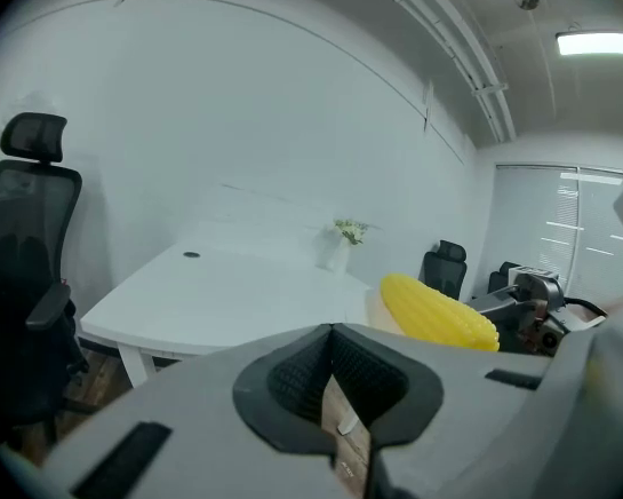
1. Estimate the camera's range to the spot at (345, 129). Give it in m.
0.923 m.
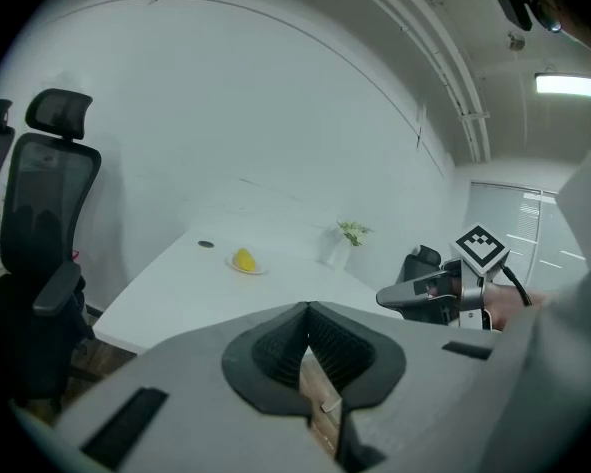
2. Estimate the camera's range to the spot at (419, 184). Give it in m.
1.268 m.
